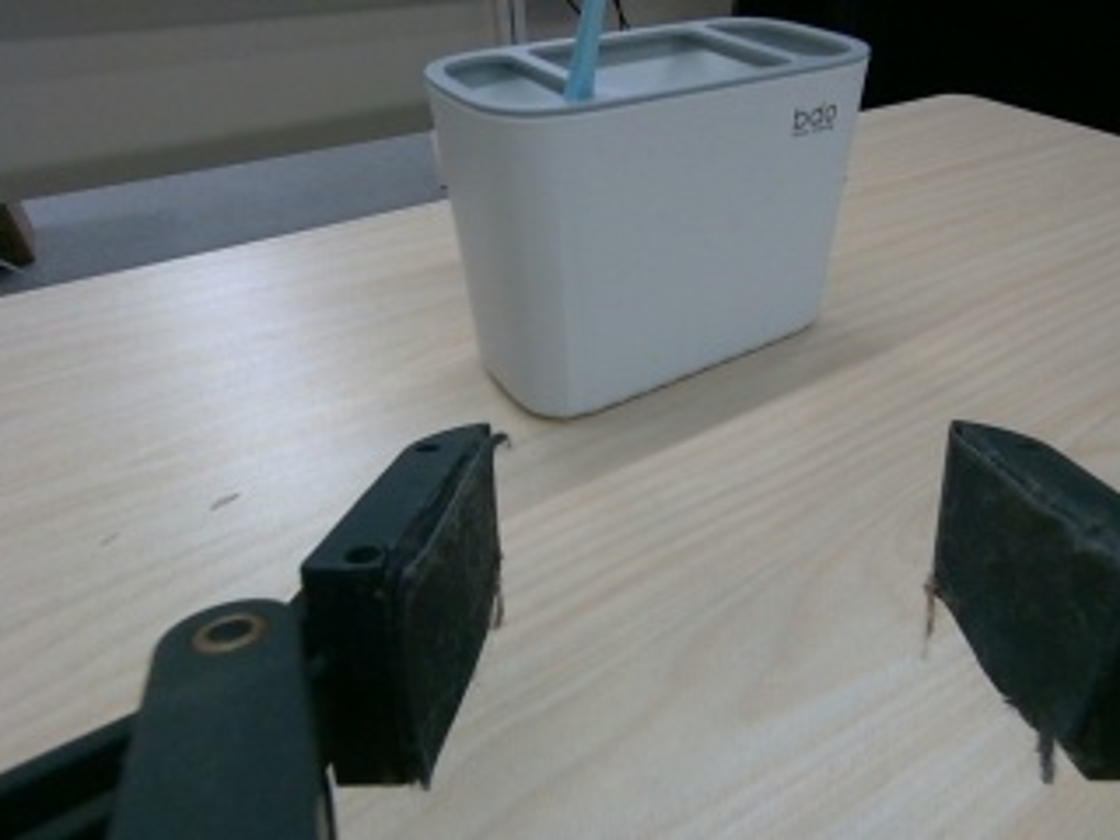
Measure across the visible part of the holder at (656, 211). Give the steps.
Physical size ≈ 14.3 cm
Edge pixels: (459, 236), (849, 149)
Apparent size = √((849 - 459)² + (236 - 149)²) = 400 px
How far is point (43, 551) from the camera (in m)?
0.224
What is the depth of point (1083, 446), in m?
0.272
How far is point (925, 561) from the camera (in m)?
0.228
